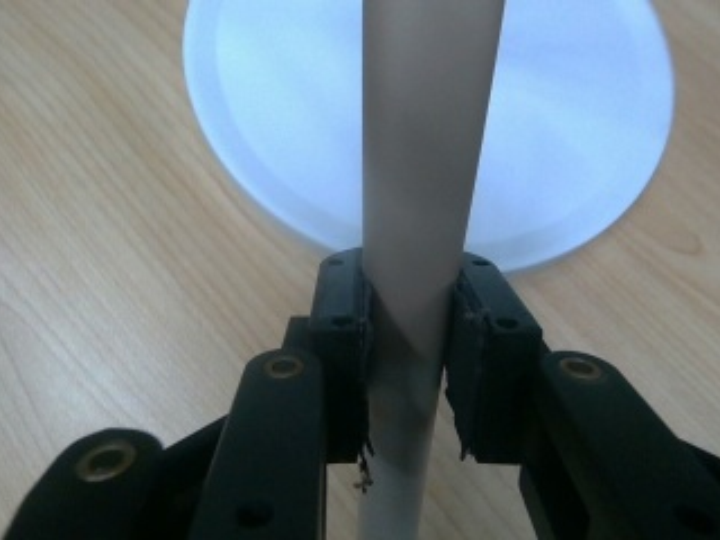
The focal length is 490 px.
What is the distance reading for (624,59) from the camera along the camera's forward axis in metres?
0.213

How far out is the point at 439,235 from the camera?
0.260ft

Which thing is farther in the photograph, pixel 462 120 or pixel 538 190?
pixel 538 190

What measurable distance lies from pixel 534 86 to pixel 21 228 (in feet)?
0.695

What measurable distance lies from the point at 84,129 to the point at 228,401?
125 mm

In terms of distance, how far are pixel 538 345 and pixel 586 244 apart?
0.455 feet

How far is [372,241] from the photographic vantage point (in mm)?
83

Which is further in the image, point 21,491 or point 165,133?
point 165,133

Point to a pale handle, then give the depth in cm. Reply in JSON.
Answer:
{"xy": [419, 203], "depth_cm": 7.5}

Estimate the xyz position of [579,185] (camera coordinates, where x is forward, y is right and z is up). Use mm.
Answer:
(193, 87, 33)

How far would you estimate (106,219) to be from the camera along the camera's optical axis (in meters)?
0.184

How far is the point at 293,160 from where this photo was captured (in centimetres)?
18.7

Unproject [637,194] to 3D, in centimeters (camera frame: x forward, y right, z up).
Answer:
(19.3, 11.0, 3.0)

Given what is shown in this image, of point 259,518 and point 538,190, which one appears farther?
point 538,190

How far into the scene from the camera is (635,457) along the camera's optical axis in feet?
0.182

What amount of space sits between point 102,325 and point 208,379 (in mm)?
43

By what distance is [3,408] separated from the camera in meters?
0.161

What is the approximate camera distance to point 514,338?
0.075m
